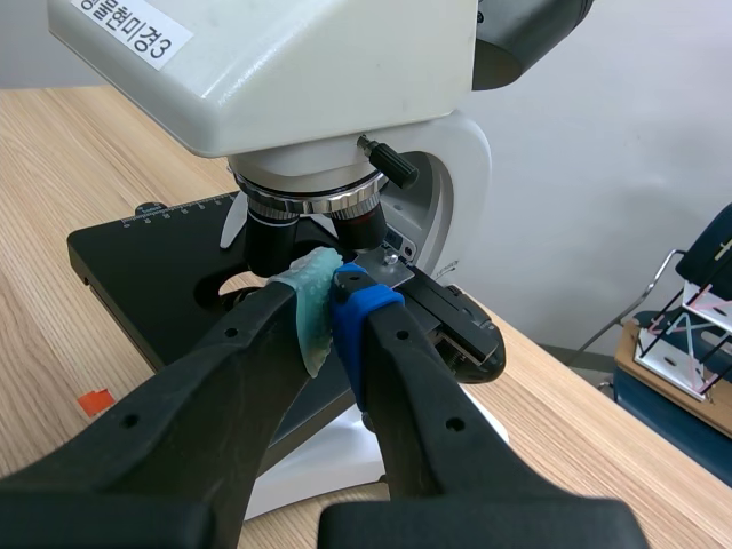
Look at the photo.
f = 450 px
**Question:** What is the distance between the camera and pixel <639, 239>? Answer in inches. Just the number.
**Answer:** 48.3

**Question:** I need the actual distance from pixel <639, 239> to pixel <547, 81>, not the on-screen one. Answer in inches. Just the number.
**Answer:** 20.7

**Question:** Could you estimate how far pixel <303, 429> is from the camera? Answer in inches. Just the number.
**Answer:** 6.5

**Question:** Determine whether pixel <106, 181> is located at a distance greater than 42 inches from the camera.
**Answer:** no

